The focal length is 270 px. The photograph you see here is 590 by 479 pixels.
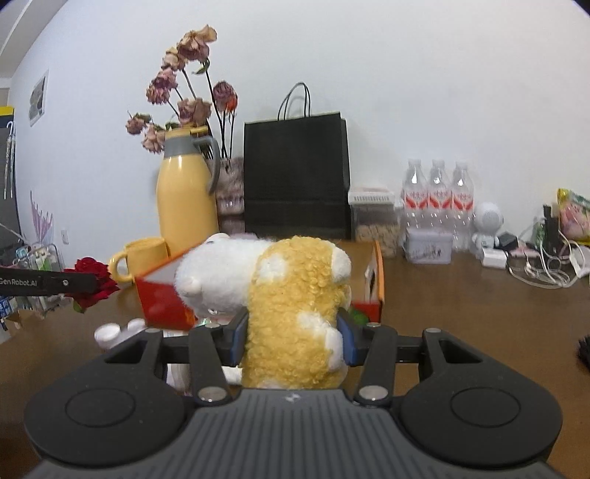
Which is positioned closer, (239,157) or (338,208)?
(338,208)

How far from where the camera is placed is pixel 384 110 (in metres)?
0.608

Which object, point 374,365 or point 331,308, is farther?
point 331,308

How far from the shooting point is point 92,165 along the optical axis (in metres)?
0.997

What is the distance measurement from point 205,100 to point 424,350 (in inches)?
34.62

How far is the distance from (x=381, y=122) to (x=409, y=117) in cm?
7.5

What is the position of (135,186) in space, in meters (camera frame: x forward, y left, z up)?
(0.927, 0.619, 0.235)

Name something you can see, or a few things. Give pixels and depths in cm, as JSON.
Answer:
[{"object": "plush toy", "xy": [291, 299], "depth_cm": 12.1}]

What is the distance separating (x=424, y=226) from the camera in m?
0.605

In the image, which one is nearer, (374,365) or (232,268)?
(374,365)

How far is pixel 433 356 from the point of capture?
70mm

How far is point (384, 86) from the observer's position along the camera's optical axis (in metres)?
0.588

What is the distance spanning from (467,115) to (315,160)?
419mm

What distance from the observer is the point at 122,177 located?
3.087 feet

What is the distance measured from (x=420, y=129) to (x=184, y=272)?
658 millimetres

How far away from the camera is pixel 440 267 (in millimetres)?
518

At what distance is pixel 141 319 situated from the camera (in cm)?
36.8

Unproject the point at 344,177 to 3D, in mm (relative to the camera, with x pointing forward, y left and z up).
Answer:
(582, -110, 150)
